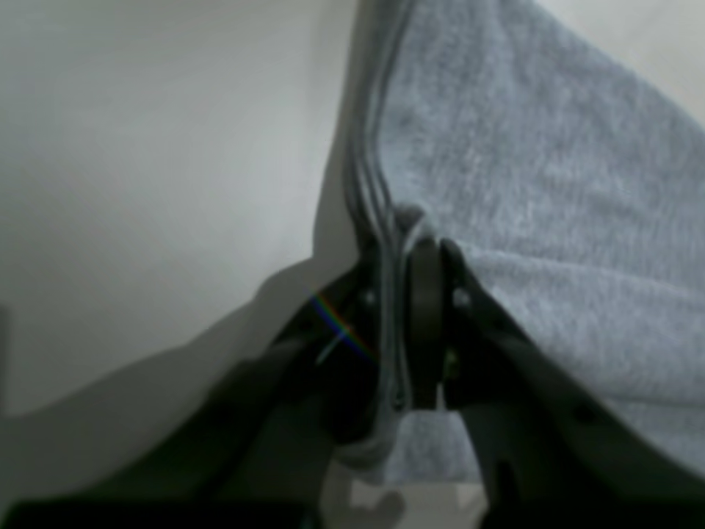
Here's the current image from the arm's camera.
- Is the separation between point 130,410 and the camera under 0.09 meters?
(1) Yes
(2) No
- 2
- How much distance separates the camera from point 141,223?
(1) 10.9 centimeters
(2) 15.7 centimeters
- 1
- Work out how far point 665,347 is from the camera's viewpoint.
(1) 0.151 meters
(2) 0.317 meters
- 1
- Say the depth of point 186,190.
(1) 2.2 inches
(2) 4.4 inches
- 2
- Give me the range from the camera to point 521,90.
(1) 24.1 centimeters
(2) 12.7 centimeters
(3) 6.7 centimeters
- 2
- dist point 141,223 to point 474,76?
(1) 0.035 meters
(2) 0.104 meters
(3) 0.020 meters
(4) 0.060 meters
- 2
